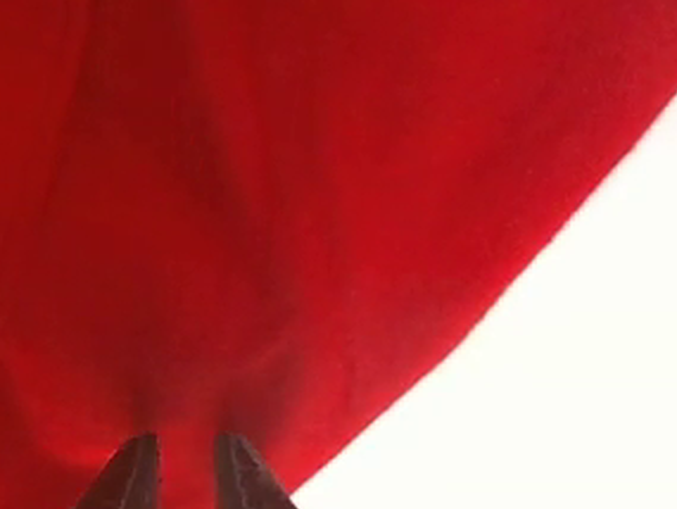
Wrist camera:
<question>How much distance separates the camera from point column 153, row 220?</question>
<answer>127 millimetres</answer>
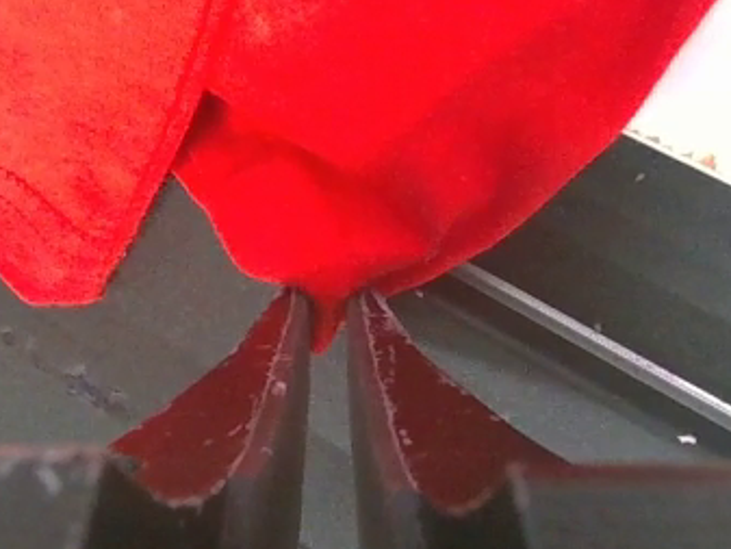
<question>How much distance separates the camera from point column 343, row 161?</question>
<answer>133 millimetres</answer>
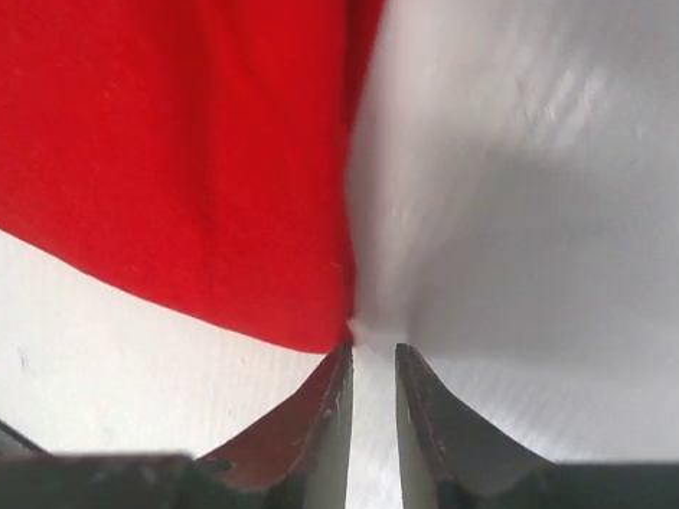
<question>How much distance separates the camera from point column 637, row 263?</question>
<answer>116 millimetres</answer>
